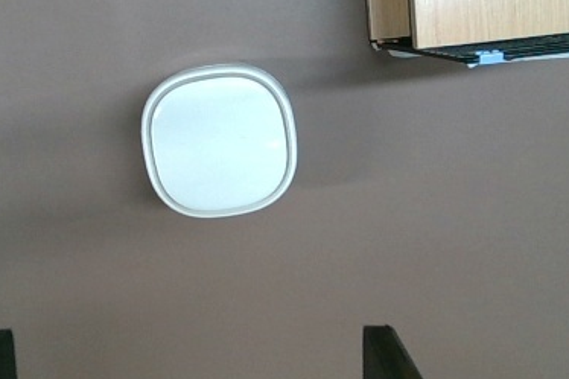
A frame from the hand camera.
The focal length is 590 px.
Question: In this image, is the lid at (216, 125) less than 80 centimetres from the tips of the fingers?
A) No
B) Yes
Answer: B)

